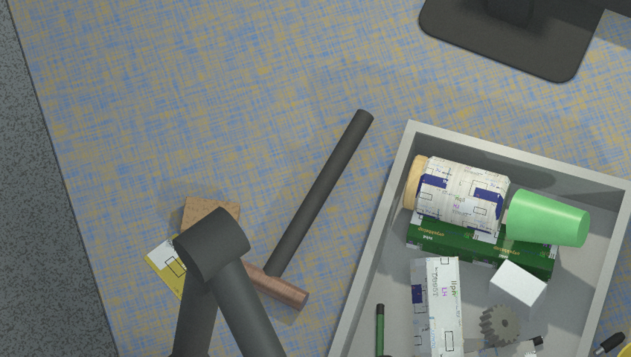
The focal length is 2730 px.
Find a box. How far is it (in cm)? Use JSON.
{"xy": [481, 246], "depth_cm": 340.2}
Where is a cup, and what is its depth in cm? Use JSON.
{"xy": [545, 221], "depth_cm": 334.3}
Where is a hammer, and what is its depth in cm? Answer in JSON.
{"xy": [306, 218], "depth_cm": 344.0}
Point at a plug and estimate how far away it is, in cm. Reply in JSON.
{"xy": [609, 343], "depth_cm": 337.4}
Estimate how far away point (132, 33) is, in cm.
358.2
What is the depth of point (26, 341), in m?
4.33
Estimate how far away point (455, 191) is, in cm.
335.6
